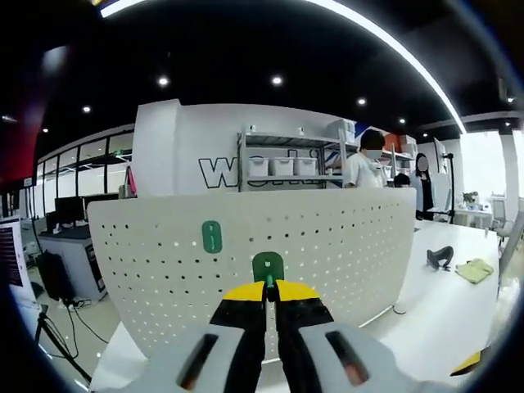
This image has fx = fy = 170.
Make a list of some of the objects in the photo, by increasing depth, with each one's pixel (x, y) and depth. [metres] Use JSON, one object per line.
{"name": "white pegboard", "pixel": [166, 264], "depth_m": 0.203}
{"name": "white storage bin", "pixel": [257, 166], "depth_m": 2.112}
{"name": "white storage bin", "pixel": [278, 166], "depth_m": 2.163}
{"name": "white storage bin", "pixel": [303, 166], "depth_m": 2.210}
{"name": "grey metal shelf", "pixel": [255, 139], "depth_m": 2.237}
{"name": "white storage bin", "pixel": [333, 129], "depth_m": 2.666}
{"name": "white storage bin", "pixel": [404, 139], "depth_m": 3.415}

